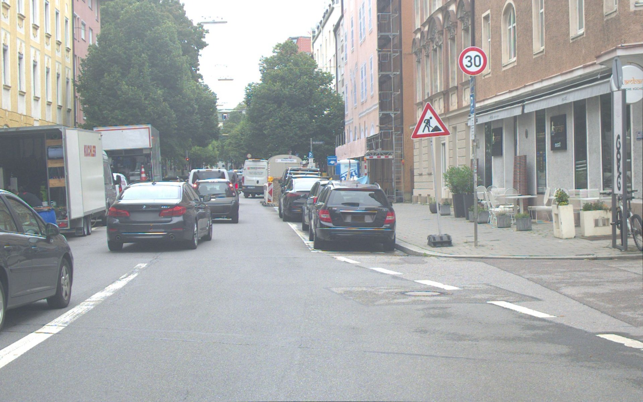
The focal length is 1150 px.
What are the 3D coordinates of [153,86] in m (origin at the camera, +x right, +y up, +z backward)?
(-9.79, 6.47, -67.94)

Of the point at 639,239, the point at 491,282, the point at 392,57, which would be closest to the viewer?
the point at 491,282

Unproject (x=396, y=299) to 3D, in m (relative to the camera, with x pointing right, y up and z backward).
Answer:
(0.96, -1.28, -14.35)

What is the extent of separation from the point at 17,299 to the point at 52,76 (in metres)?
52.8

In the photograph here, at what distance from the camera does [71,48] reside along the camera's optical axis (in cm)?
6916

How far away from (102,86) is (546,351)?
61096mm

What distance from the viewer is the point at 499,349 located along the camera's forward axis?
10352mm

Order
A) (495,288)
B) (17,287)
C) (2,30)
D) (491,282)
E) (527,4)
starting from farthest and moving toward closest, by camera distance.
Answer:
(2,30) → (527,4) → (491,282) → (495,288) → (17,287)

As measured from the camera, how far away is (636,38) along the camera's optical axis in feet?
76.9

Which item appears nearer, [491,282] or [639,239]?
[491,282]

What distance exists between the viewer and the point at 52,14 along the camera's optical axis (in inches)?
2482

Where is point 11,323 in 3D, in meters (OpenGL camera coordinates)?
(-3.14, -1.28, -11.73)

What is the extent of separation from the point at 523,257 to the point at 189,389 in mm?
13541

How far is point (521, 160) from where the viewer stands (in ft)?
120

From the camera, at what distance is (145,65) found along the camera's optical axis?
68645 mm

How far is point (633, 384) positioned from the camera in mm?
8671

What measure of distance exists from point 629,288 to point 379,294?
10.9ft

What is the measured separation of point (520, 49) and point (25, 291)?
2726cm

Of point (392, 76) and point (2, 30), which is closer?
point (2, 30)

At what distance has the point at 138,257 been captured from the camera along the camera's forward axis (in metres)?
22.5

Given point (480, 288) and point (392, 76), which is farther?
point (392, 76)

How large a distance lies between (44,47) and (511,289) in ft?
161

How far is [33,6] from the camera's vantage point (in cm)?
5792
